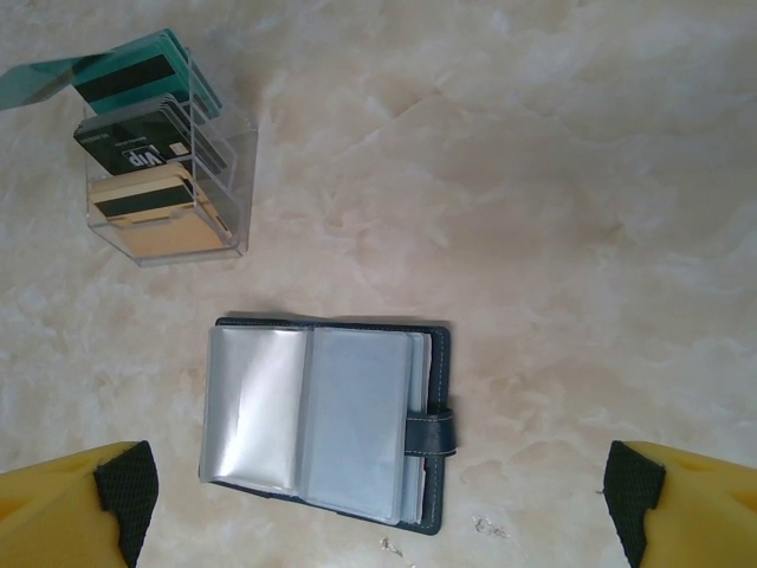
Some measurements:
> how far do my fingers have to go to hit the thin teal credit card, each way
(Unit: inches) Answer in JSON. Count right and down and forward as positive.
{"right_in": -7.6, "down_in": -2.5, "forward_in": 8.7}
